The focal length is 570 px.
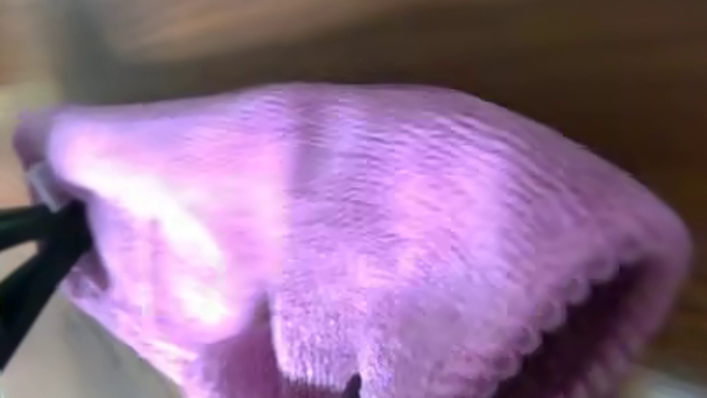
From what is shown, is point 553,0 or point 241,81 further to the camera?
point 241,81

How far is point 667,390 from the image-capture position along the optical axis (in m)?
0.083

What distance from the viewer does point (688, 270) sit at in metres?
0.077

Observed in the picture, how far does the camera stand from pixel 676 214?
0.253 ft

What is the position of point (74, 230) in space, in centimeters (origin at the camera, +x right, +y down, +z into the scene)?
(-12.2, 1.4, 25.6)

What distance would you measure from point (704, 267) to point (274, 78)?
105mm

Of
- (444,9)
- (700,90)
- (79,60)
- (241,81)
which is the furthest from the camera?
(79,60)

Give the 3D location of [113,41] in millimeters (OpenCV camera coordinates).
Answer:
(-90, -59, 220)

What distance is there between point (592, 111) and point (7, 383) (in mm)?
811

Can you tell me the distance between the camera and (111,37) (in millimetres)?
220

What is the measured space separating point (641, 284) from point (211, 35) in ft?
0.429

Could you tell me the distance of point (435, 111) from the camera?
0.096 metres

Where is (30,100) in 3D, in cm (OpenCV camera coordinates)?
(-18.1, -5.5, 33.1)

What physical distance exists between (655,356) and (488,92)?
0.050m

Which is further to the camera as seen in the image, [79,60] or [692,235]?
[79,60]

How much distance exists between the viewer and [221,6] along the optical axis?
156mm

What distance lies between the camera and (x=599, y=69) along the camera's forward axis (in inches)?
3.20

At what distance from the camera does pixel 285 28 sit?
0.137m

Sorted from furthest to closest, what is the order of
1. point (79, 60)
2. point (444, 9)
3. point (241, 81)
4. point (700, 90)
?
point (79, 60)
point (241, 81)
point (444, 9)
point (700, 90)

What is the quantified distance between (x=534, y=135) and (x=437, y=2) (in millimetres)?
33

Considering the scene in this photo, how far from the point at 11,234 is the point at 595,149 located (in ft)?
0.797

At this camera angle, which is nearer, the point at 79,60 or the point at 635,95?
the point at 635,95

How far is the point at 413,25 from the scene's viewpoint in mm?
107
